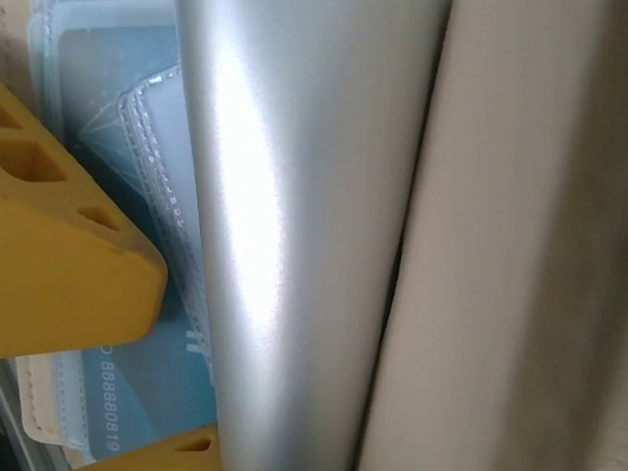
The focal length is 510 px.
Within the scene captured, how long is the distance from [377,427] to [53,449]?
38.6 cm

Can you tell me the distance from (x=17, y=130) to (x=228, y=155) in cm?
4.5

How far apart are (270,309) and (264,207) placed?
0.012 m

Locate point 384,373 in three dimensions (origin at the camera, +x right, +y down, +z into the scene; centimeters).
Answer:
(0.9, 1.7, 6.2)

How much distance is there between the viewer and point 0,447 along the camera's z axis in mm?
384

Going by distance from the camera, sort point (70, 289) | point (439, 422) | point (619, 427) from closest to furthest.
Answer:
point (439, 422)
point (70, 289)
point (619, 427)

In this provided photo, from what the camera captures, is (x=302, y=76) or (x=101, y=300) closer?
(x=302, y=76)

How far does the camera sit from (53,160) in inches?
3.34

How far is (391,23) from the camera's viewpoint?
5.7 cm

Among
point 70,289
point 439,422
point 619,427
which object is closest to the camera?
point 439,422

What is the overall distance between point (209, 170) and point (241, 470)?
0.128 ft

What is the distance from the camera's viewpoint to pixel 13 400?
1.318 feet

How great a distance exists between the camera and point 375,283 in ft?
0.203

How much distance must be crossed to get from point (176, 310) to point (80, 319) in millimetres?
21

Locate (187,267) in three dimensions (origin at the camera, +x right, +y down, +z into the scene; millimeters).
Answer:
(-24, 6, 97)

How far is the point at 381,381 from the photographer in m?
0.063

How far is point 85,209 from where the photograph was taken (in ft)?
0.263

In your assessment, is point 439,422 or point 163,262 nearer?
point 439,422

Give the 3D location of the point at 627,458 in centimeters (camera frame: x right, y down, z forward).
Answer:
(14.9, 10.6, 23.8)

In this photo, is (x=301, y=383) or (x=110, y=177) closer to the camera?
(x=301, y=383)

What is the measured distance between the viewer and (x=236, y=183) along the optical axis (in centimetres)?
6.1

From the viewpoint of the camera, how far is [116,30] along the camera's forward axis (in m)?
0.093

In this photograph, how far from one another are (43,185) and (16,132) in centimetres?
1.3
